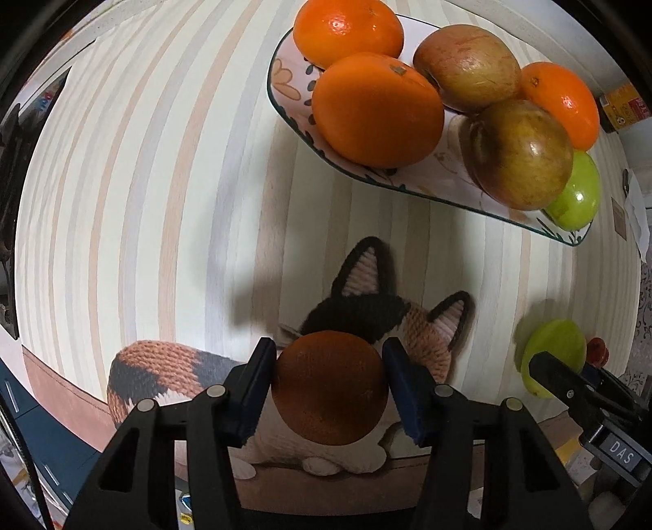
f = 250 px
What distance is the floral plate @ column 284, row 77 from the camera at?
4.0in
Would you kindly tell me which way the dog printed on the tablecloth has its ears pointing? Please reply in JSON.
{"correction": "The animal printed on the tablecloth looks like a cat, not a dog.", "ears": "pointing upward"}
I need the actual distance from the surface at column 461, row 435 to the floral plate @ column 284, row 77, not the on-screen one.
6.7in
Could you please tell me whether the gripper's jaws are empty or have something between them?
The jaws have a round, orange-brown fruit between them.
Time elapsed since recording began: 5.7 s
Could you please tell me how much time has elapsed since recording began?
5.7 seconds have elapsed since recording began.
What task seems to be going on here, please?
Picking up fruit, perhaps to plate it
